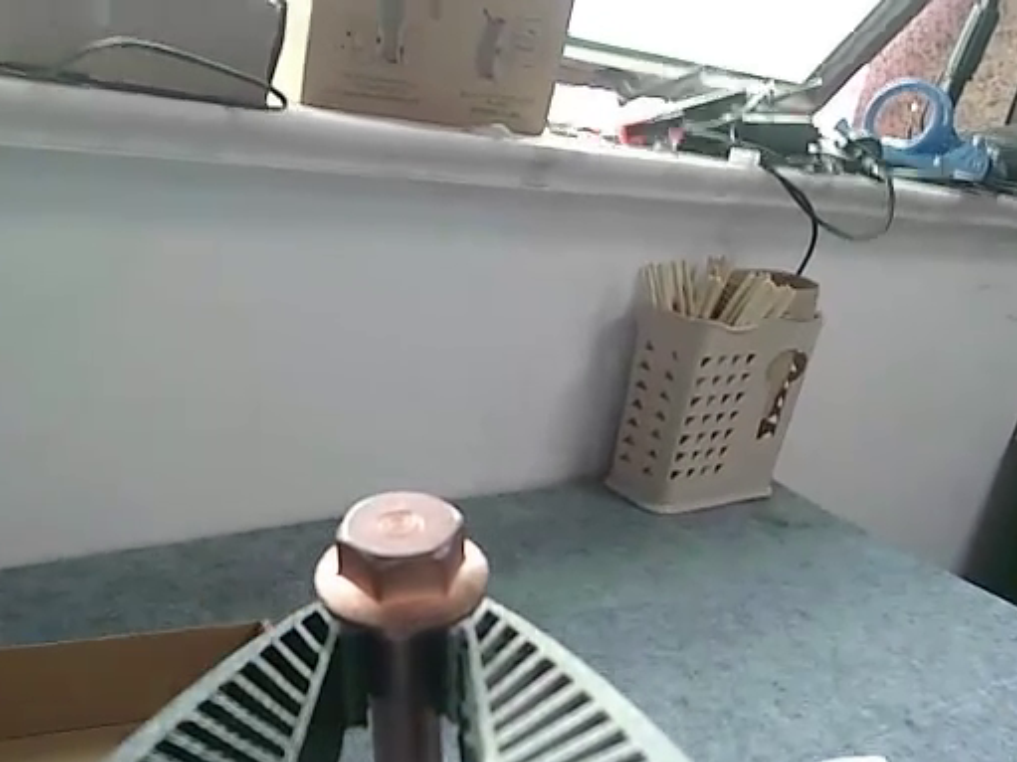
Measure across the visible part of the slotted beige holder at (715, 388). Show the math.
Real size ~ 13.4 cm
Edge pixels: (630, 378), (795, 404)
Apparent size = sqrt((795 - 630)**2 + (404 - 378)**2) = 167 px
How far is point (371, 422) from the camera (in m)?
0.605
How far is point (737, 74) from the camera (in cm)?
112.4
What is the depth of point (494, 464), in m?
0.680
